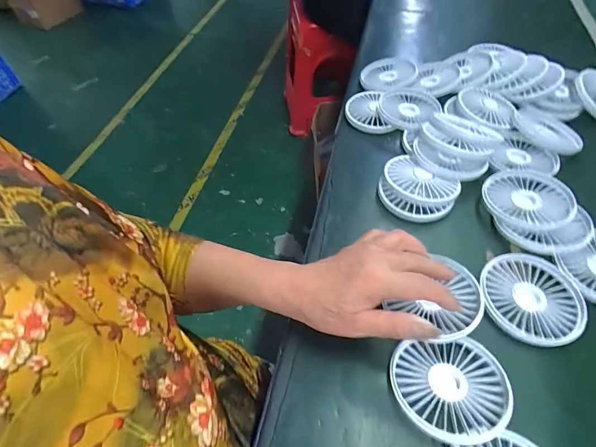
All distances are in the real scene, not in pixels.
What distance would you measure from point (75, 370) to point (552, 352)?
1.189 ft

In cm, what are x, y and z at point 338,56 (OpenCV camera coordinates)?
(16.9, -70.7, 140.0)

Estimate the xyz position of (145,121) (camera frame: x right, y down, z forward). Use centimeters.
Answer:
(-71.5, -47.7, 155.0)

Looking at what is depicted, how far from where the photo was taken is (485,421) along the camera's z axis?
0.249 m

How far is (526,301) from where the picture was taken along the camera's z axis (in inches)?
12.44

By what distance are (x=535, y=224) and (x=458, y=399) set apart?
0.199 m

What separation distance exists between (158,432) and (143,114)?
1628mm

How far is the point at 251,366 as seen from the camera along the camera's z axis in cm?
44.1

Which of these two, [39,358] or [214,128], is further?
[214,128]

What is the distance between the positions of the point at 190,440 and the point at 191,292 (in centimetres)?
14.3

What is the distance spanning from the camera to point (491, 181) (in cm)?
39.5

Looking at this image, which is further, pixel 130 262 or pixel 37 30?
pixel 37 30

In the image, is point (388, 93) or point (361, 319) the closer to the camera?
point (361, 319)

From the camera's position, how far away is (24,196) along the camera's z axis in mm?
165

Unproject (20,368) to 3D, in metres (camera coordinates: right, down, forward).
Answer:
(-0.116, 0.061, 0.138)

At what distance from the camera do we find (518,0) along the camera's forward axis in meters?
0.750

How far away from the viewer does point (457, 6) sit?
813 mm

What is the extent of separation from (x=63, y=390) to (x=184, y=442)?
0.076 meters

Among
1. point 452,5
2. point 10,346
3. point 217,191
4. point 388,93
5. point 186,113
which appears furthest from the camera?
point 186,113

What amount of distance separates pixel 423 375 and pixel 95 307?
0.821 feet

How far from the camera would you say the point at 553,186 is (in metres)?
0.380

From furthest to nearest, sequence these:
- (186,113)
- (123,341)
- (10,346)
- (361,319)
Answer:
(186,113) > (361,319) > (123,341) > (10,346)

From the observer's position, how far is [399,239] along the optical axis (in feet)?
0.977
